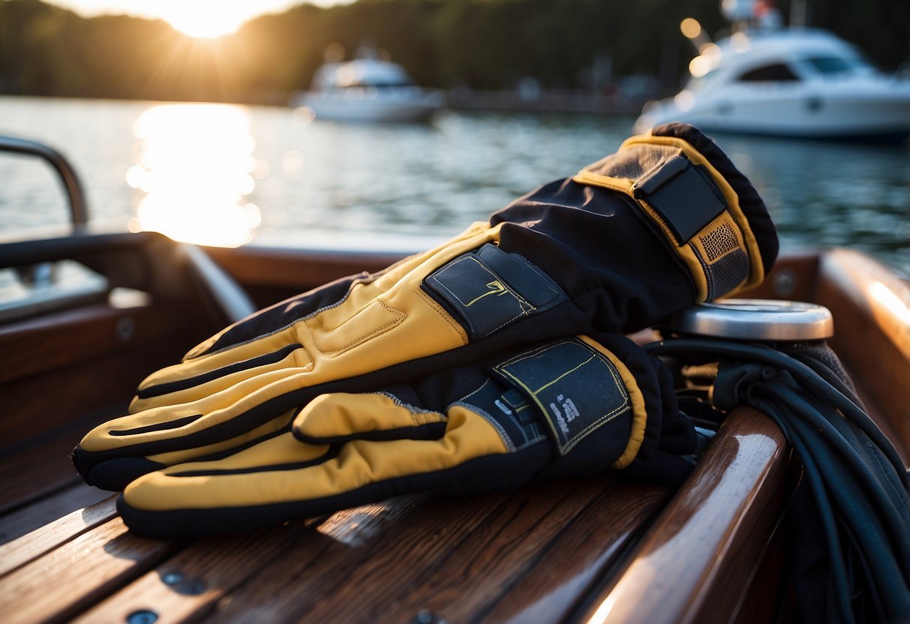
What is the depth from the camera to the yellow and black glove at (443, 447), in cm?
47.2
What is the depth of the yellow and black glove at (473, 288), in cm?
53.7
